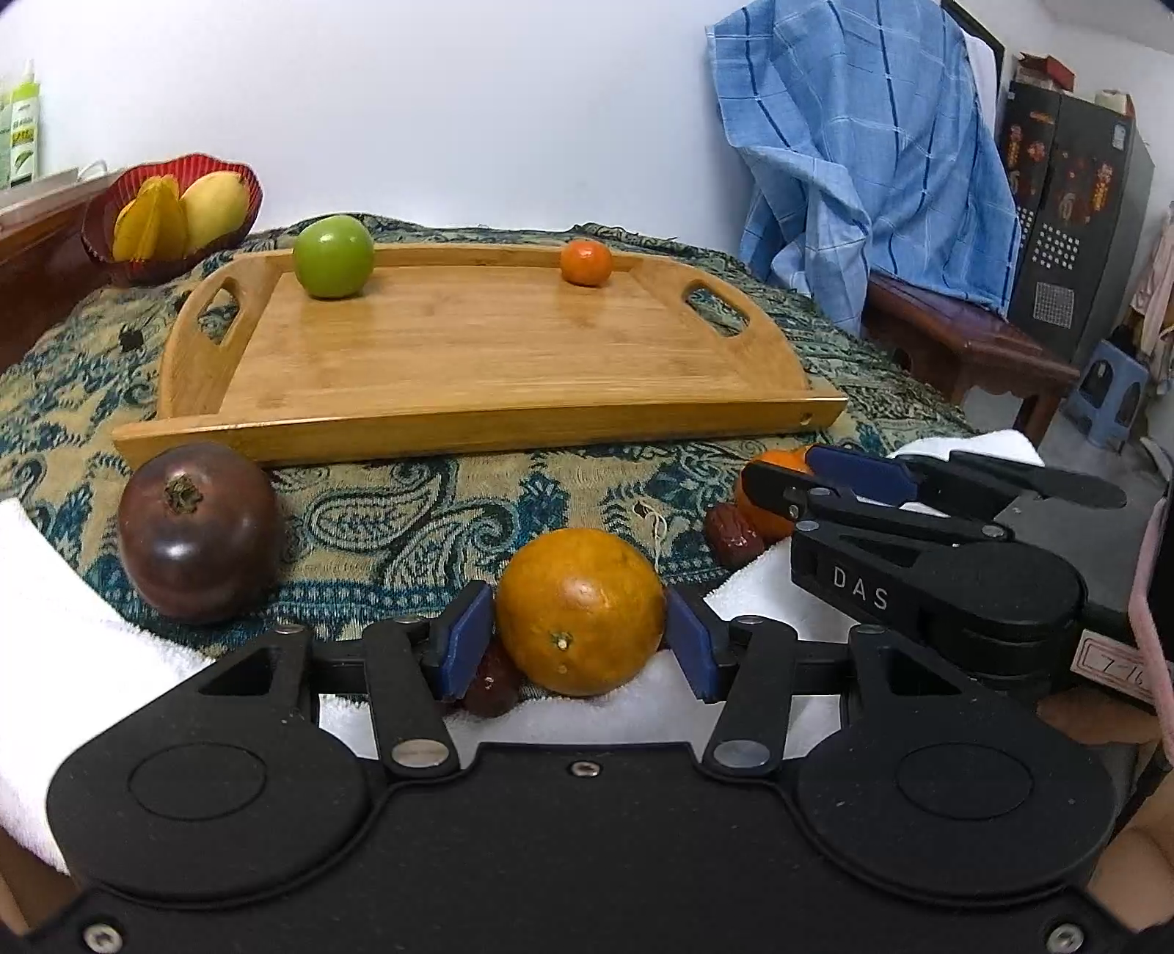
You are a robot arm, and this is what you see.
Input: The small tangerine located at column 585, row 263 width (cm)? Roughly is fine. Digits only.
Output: 4
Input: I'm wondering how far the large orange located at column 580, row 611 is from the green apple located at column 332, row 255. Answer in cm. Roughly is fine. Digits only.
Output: 30
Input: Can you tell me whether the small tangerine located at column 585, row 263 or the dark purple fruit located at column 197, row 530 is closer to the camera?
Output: dark purple fruit
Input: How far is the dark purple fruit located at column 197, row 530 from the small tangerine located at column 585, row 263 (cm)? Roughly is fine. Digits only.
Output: 34
